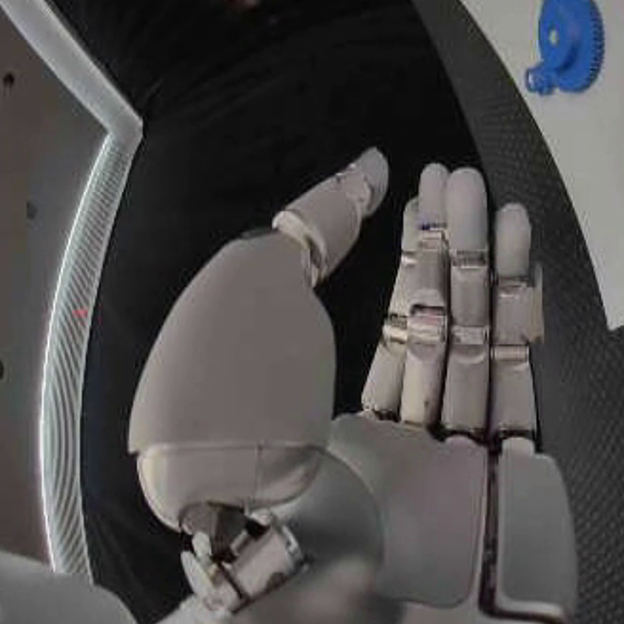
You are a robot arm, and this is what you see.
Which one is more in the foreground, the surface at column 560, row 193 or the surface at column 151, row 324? The surface at column 560, row 193.
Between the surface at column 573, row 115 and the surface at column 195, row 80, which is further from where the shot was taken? The surface at column 195, row 80.
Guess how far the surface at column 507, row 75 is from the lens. 17.3 cm.
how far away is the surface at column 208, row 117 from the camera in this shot 115.6 cm.
